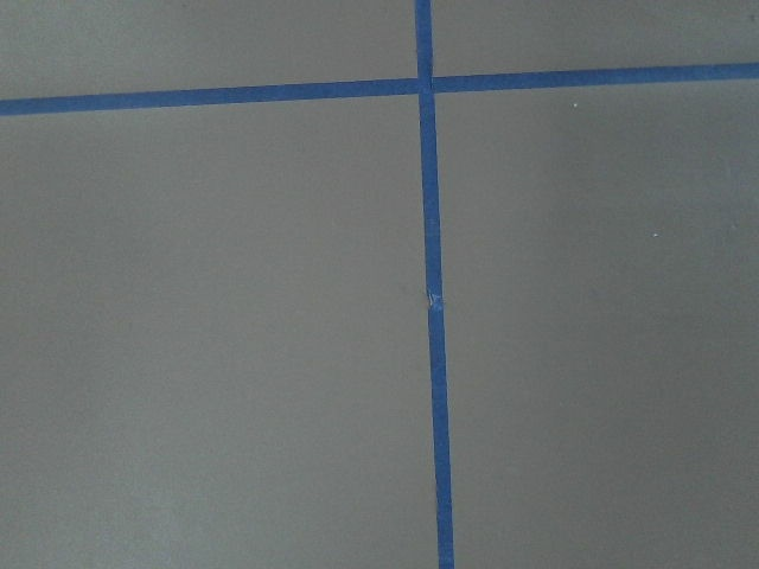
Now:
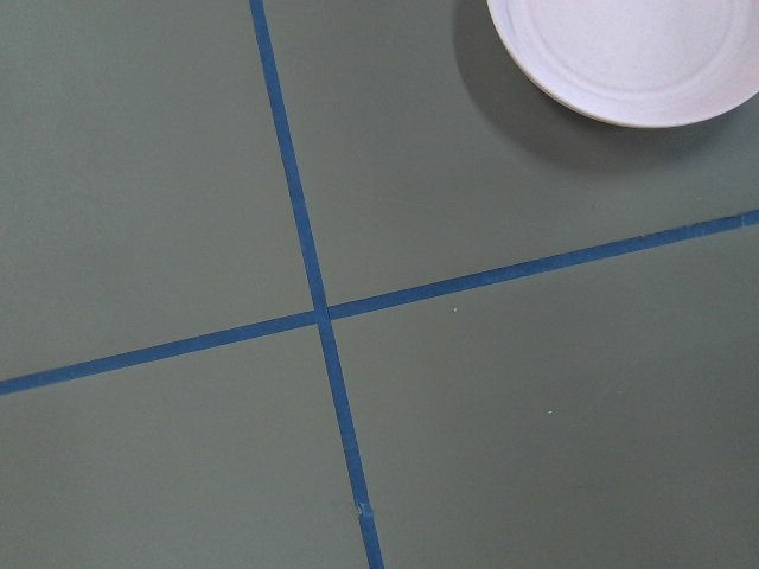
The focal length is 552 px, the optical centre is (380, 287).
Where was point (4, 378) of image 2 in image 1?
[63, 94]
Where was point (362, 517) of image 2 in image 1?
[432, 309]
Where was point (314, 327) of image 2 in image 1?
[415, 97]
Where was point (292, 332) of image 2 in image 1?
[389, 98]
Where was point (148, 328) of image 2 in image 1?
[230, 66]
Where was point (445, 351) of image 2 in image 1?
[554, 149]
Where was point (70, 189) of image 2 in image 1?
out of view
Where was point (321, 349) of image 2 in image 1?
[419, 123]
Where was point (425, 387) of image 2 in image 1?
[524, 184]
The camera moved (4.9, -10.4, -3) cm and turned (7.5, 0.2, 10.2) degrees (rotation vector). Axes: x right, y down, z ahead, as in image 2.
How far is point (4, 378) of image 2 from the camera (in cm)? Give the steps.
Match in image 1: (63, 94)
Lens distortion: small
Without the rotation = (63, 94) rotated by (-7.5, -0.2, -10.2) degrees = (48, 228)
Parallax in y = 228 - 378 = -150 px
Pixels from centre = 228 - 287 = -59 px
Depth = (focal length · move down - pixels from centre · move ahead) / parallax = (552 · (-10.4) - (-59) · (-3)) / (-150) = (-5740.8 - 177) / (-150) = -5917.8 / (-150) = 39.5 cm
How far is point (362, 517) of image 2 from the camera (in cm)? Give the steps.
Match in image 1: (432, 309)
Lens distortion: small
Without the rotation = (432, 309) rotated by (-7.5, -0.2, -10.2) degrees = (440, 372)
Parallax in y = 372 - 517 = -145 px
Pixels from centre = 372 - 287 = 85 px
Depth = (focal length · move down - pixels from centre · move ahead) / parallax = (552 · (-10.4) - 85 · (-3)) / (-145) = (-5740.8 - (-255)) / (-145) = -5485.8 / (-145) = 37.8 cm
